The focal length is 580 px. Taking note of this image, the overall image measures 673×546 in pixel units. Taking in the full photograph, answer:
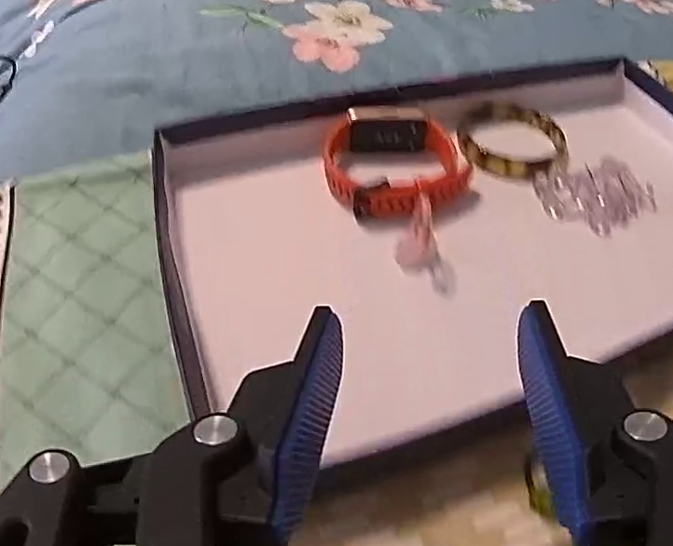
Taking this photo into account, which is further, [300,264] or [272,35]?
[272,35]

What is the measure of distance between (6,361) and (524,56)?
0.523m

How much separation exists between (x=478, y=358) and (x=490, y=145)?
0.142m

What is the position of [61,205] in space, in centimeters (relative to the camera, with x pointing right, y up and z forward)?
(-14.4, 2.9, 27.4)

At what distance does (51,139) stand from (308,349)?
0.399 metres

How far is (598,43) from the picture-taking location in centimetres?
57.6

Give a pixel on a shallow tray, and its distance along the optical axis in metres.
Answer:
(255, 282), 0.244 metres

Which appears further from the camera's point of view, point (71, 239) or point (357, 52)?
point (357, 52)

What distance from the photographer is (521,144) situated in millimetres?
306

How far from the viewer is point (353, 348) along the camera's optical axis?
22.1 centimetres

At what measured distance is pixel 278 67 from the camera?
0.482 m

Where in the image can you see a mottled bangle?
[512, 140]

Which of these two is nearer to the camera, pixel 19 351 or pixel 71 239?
pixel 19 351

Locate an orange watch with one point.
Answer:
(397, 170)

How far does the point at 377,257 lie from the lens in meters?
0.253

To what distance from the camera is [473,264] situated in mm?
248

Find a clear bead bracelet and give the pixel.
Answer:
(596, 198)

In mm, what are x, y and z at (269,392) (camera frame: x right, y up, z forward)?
(-12, -20, 96)

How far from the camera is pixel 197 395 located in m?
0.176

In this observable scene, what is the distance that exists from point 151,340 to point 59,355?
41mm

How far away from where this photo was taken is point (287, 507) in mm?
78
